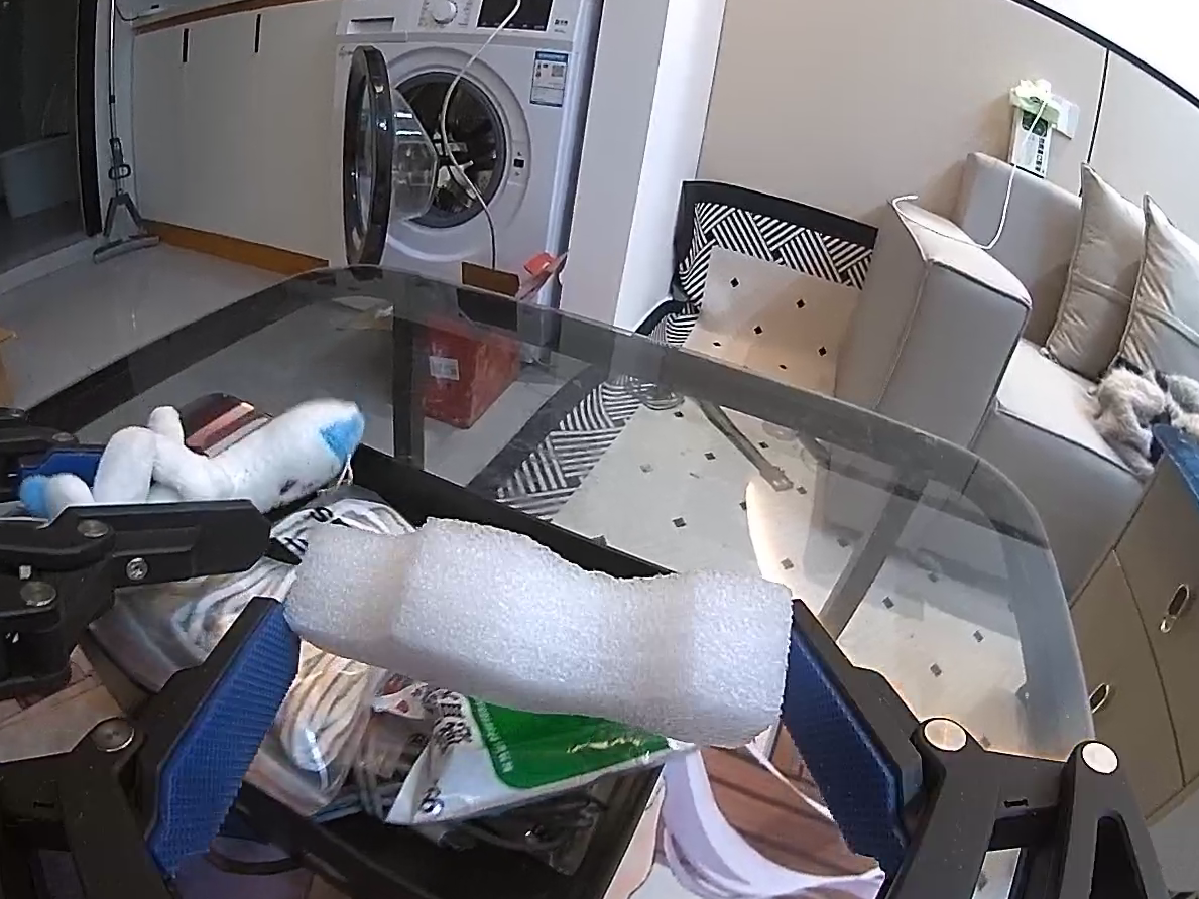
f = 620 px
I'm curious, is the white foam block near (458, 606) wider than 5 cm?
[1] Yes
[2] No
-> 2
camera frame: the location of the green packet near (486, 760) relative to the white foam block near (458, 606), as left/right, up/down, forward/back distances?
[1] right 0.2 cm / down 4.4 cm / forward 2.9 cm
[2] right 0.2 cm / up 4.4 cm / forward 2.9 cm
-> 1
